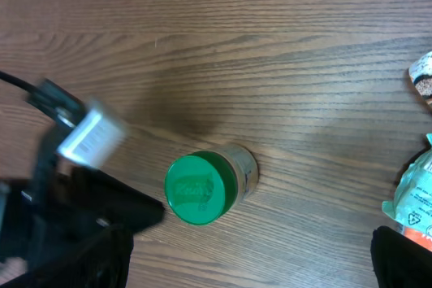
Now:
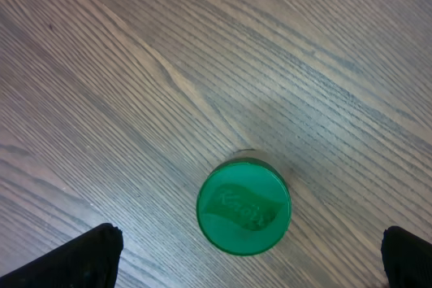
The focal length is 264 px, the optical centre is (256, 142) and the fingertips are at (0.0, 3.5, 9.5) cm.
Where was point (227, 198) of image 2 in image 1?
[181, 188]
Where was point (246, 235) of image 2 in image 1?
[205, 206]
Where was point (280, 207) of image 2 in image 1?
[211, 175]
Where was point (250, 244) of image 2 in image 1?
[211, 211]
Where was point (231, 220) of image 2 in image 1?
[191, 202]
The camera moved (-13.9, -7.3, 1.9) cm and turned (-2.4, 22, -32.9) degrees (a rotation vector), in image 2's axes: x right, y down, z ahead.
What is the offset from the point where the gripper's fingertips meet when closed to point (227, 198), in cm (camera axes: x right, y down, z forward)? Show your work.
Same point in image 1: (181, 188)
Lens distortion: small
Corrected for the turn = (181, 188) rotated by (2.4, -22, 32.9) degrees = (43, 94)
Disparity in x = 43 - 227 = -184 px
Pixels from centre = 43 - 256 = -213 px
Depth = (focal length · move right - pixels from centre · move ahead) / disparity = (264 · (-13.9) - (-213) · 1.9) / (-184) = (-3669.6 - (-404.7)) / (-184) = -3264.9 / (-184) = 17.7 cm
Right of the camera = (x - centre x) · depth / focal length = (227 - 256) · 17.7 / 264 = -1.9 cm
Down from the camera = (y - centre y) · depth / focal length = (198 - 142) · 17.7 / 264 = 3.8 cm
Offset = (right, down, depth) - fingertips = (-1.9, 3.8, 17.7) - (0.0, 3.5, 9.5) = (-1.9, 0.3, 8.2) cm
Would closing now pinch that exact spot? no
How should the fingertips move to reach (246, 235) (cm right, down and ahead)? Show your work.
Same point in image 1: (205, 206)
Lens distortion: small
Corrected for the turn = (205, 206) rotated by (2.4, -22, 32.9) degrees = (61, 129)
Disparity in x = 61 - 246 = -185 px
Pixels from centre = 61 - 256 = -195 px
Depth = (focal length · move right - pixels from centre · move ahead) / disparity = (264 · (-13.9) - (-195) · 1.9) / (-185) = (-3669.6 - (-370.5)) / (-185) = -3299.1 / (-185) = 17.8 cm
Right of the camera = (x - centre x) · depth / focal length = (246 - 256) · 17.8 / 264 = -0.7 cm
Down from the camera = (y - centre y) · depth / focal length = (235 - 142) · 17.8 / 264 = 6.3 cm
Offset = (right, down, depth) - fingertips = (-0.7, 6.3, 17.8) - (0.0, 3.5, 9.5) = (-0.7, 2.8, 8.3) cm
Would closing now pinch that exact spot? no
